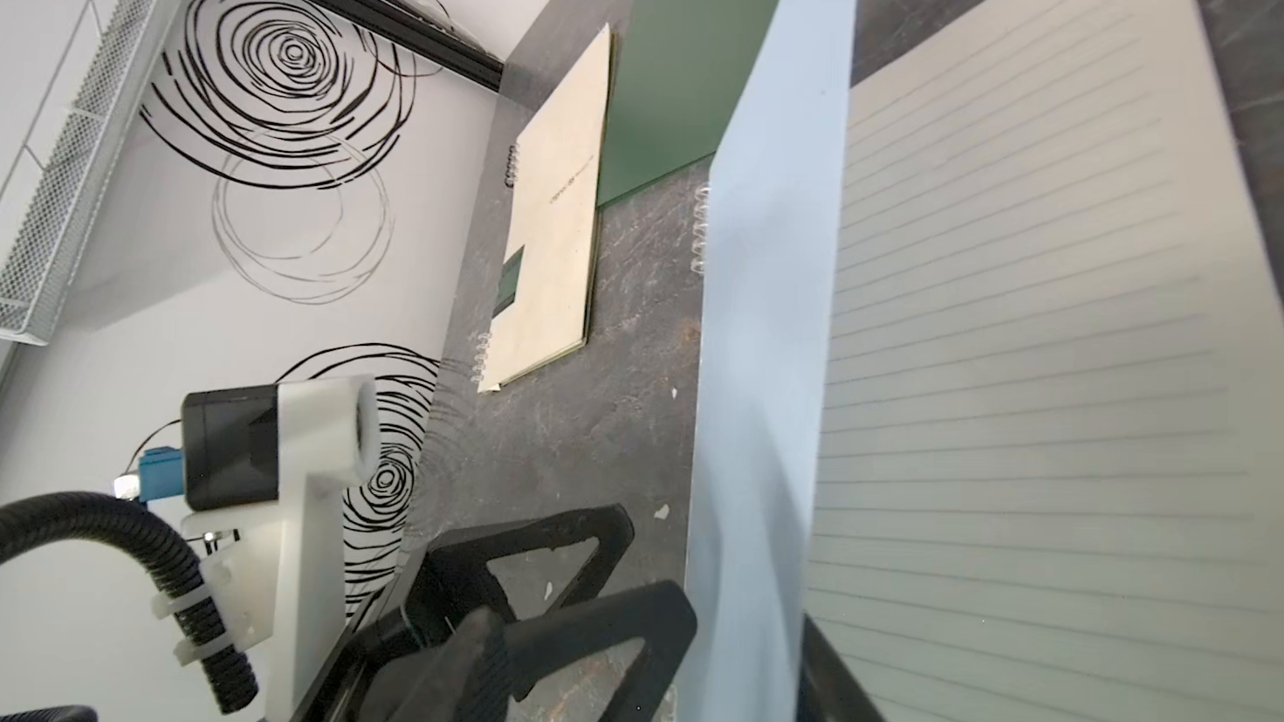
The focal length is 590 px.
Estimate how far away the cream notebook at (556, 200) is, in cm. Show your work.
Physical size ≈ 26.6 cm
Edges: (530, 370), (578, 60)
Apparent size = √((578 - 530)² + (370 - 60)²) = 314 px
Distance from the camera = focal length × physical size / apparent size = 590 × 26.6 / 314 = 50.0 cm
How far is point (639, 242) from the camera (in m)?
0.368
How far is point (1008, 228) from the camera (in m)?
0.177
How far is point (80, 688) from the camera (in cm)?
54.5
